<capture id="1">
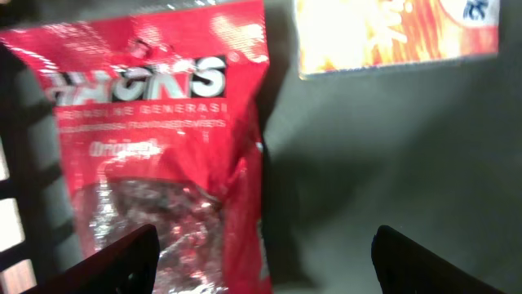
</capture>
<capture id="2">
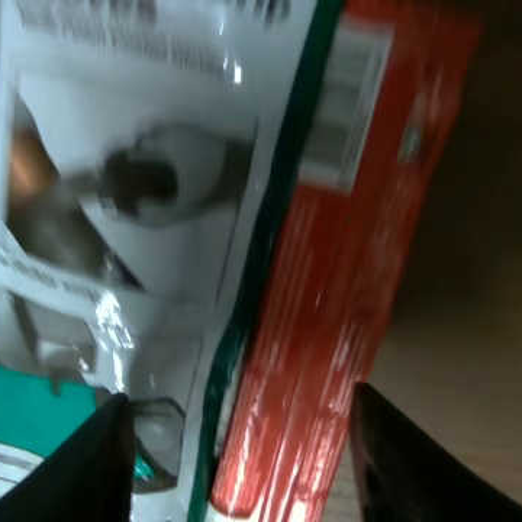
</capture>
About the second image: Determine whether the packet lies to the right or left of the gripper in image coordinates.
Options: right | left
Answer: right
